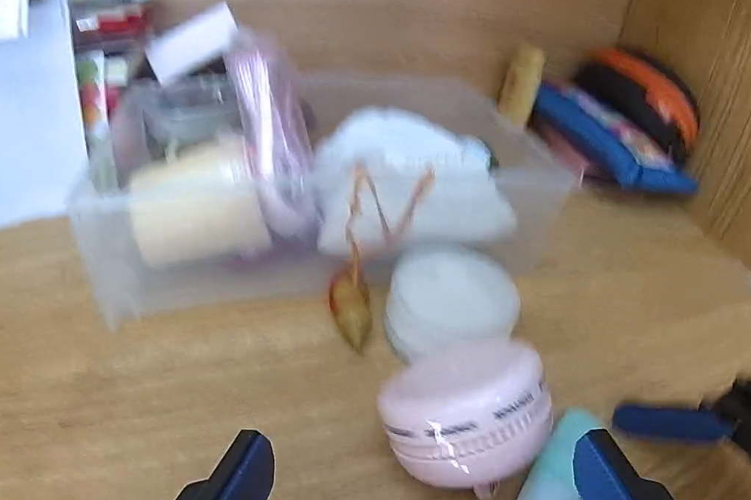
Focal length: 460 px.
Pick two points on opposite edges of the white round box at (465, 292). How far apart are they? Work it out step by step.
True size: about 6.9 cm
Edges: (384, 315), (511, 279)
Size in pixels = sqrt((511 - 384)^2 + (315 - 279)^2) = 132 px
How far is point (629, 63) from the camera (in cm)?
38.8
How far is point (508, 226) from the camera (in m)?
0.250
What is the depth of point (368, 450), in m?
0.183
